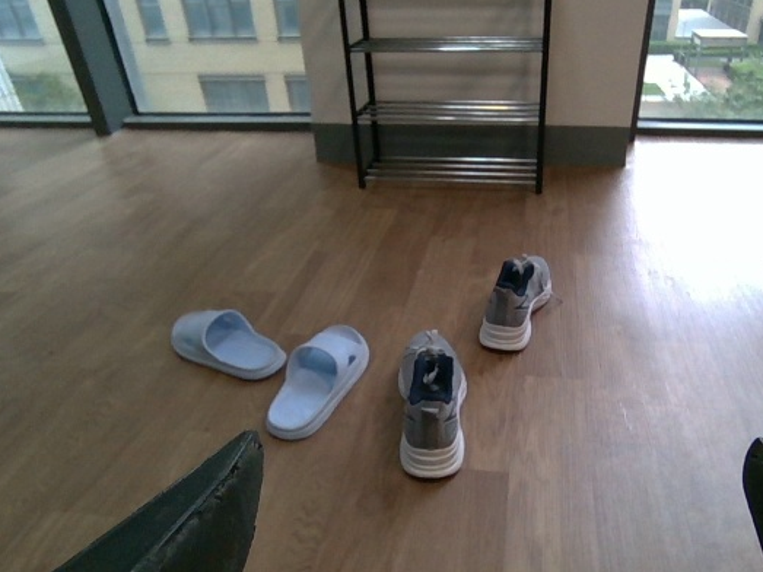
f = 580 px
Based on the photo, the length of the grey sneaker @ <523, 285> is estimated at 17.8cm.
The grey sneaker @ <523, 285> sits 97.1cm from the camera.
